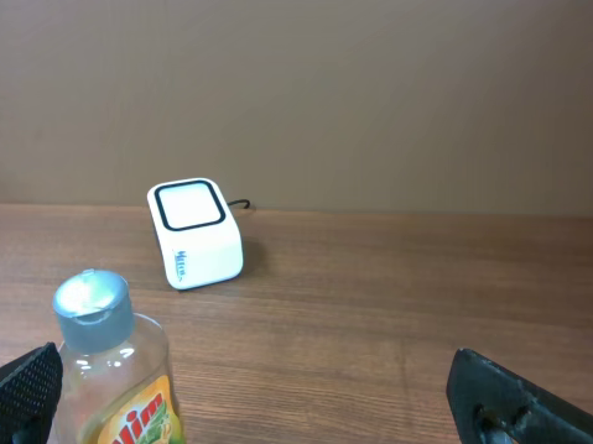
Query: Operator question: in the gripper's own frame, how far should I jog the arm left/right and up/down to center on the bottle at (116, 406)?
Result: 62 millimeters to the left, 80 millimeters down
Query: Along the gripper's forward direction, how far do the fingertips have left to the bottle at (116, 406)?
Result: 57 millimeters
